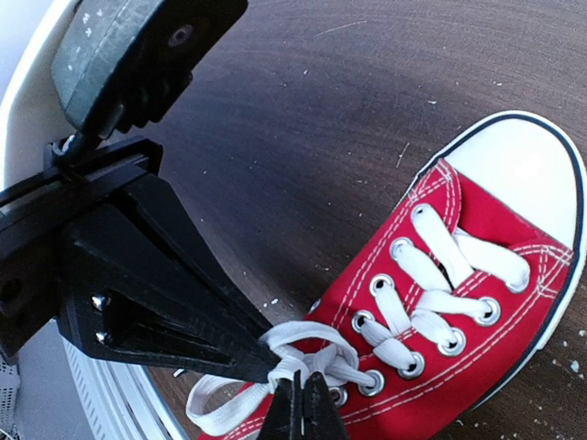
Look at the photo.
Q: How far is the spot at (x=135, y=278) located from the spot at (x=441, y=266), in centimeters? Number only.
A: 10.2
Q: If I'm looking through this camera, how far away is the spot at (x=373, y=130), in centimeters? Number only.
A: 19.4
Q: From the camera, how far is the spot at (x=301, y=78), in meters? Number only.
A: 0.252
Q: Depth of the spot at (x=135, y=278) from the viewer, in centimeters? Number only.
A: 7.6
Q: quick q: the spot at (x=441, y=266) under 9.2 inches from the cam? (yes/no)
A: Yes.
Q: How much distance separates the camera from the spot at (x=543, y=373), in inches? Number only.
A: 3.8
